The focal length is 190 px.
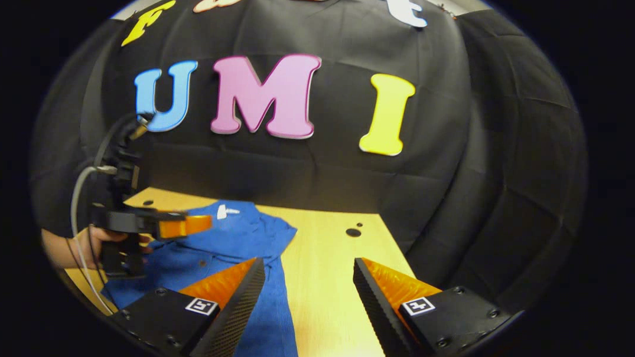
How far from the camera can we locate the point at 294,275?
39.3 centimetres

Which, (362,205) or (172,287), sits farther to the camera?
(362,205)

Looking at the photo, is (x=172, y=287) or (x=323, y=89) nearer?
(x=172, y=287)

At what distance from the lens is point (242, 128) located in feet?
1.844

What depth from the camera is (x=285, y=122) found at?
1.847ft

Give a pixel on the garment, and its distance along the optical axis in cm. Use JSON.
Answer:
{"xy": [240, 239], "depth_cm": 47.6}

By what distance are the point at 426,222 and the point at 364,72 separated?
792mm

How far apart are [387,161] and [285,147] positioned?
0.364 metres

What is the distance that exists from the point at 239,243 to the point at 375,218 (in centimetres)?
52.3

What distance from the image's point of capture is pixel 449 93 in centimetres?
53.2

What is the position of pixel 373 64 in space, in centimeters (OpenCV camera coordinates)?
(19.0, -42.4, 49.0)

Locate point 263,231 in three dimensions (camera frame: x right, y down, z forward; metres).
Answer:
(-0.166, 0.186, 0.541)

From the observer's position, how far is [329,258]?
1.550 feet

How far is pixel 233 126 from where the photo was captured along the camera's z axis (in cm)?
55.3

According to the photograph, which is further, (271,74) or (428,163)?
(428,163)

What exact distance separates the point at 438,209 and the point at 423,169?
0.258 m

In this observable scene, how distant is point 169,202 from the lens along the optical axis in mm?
593

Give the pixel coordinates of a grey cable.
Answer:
(74, 199)

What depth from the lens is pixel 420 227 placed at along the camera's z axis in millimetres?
812
